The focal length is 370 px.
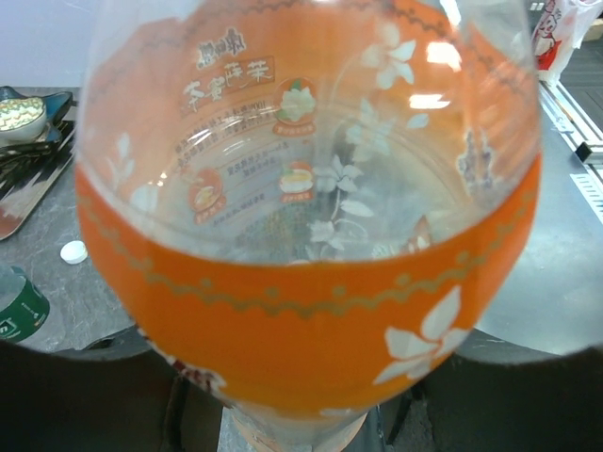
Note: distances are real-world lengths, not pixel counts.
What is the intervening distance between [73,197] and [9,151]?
14.5 centimetres

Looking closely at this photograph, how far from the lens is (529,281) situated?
1.686 ft

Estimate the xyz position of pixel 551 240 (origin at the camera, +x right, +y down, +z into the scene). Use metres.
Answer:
(0.375, 0.020, 0.560)

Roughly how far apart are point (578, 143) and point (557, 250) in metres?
0.285

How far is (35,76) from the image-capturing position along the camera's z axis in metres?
0.778

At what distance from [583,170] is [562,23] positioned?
310 mm

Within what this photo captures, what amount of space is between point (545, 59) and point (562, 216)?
40.0cm

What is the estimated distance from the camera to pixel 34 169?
1.996 feet

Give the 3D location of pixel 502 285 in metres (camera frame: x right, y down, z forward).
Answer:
(0.268, 0.080, 0.502)

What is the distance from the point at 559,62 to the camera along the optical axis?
77.5 cm

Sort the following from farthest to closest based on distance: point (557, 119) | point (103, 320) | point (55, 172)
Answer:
point (557, 119) > point (55, 172) > point (103, 320)

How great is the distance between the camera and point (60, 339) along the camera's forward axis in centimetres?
43.9

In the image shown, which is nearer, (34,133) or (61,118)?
(34,133)

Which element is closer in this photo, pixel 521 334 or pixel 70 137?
pixel 521 334

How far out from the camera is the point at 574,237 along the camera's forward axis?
0.566 meters

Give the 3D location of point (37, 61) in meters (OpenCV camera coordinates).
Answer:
(-0.557, -0.343, 0.755)

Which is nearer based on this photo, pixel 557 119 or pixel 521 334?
pixel 521 334

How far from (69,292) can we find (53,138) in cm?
29.0

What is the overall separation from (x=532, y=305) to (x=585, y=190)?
278 mm

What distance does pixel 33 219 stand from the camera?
54.8cm

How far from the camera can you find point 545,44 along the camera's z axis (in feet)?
2.496

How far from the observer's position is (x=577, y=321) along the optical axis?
0.484 m

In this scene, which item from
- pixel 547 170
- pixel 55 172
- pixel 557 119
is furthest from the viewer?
pixel 557 119
